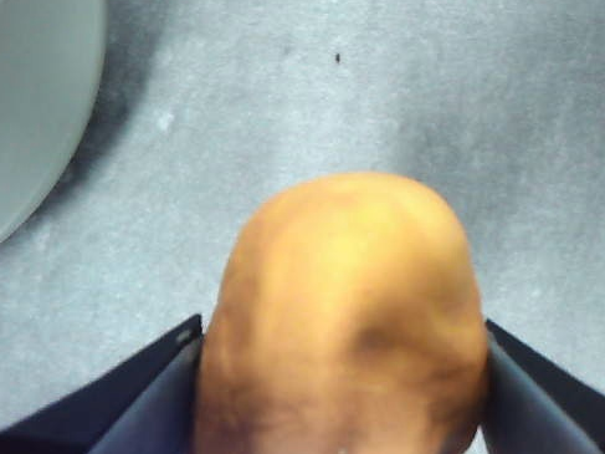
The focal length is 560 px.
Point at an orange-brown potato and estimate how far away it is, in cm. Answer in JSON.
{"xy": [345, 352], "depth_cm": 8.8}
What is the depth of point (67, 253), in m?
0.272
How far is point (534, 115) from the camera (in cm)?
25.0
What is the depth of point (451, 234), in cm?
10.7
